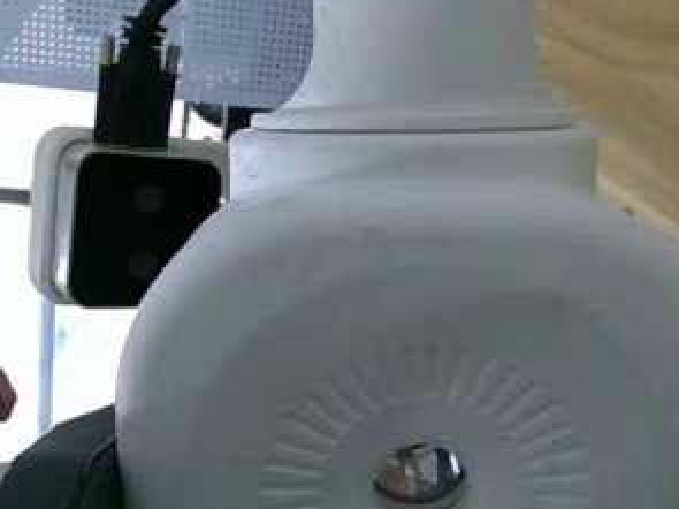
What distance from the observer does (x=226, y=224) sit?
81 millimetres

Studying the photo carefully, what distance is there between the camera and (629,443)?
0.079 m

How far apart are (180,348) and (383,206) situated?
2.1cm

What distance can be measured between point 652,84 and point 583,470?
1.522ft

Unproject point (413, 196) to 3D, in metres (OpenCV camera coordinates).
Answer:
(0.007, -0.005, 0.079)

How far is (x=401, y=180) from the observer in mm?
82

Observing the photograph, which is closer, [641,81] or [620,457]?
[620,457]

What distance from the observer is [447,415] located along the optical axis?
8.1cm

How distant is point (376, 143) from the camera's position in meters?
0.083

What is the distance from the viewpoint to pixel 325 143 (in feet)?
0.275

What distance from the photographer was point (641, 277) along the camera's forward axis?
77 millimetres

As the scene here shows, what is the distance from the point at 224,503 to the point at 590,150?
4.8 centimetres

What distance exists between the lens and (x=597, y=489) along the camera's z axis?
8.1cm

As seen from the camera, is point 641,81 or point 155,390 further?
point 641,81

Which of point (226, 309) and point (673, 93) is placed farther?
point (673, 93)

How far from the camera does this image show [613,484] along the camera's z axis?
0.264ft

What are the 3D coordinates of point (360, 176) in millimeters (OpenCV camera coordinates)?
(2, -7, 83)

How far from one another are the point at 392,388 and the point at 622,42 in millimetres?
504

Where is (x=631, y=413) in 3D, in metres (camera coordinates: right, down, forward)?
(0.026, 0.014, 0.079)
